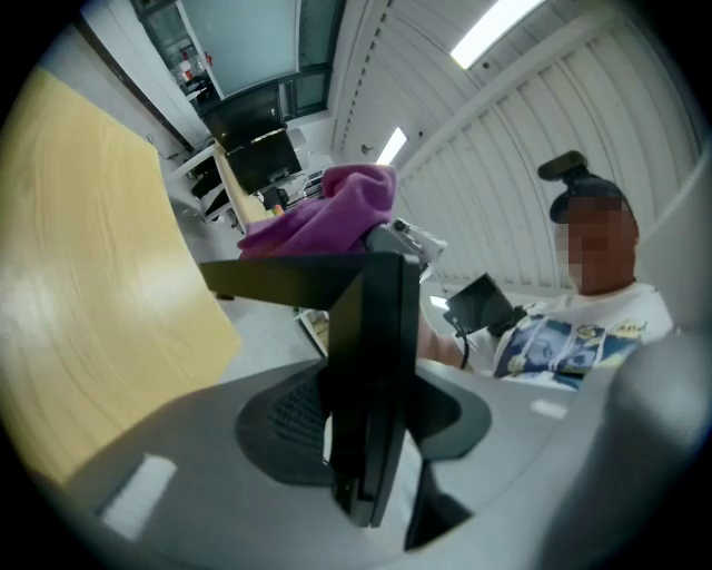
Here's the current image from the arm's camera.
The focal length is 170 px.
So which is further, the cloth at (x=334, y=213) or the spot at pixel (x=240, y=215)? The spot at pixel (x=240, y=215)
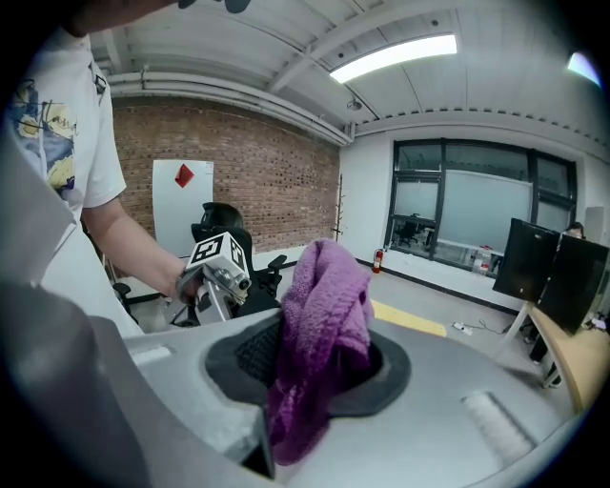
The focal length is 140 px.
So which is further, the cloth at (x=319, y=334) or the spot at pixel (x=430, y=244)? The spot at pixel (x=430, y=244)
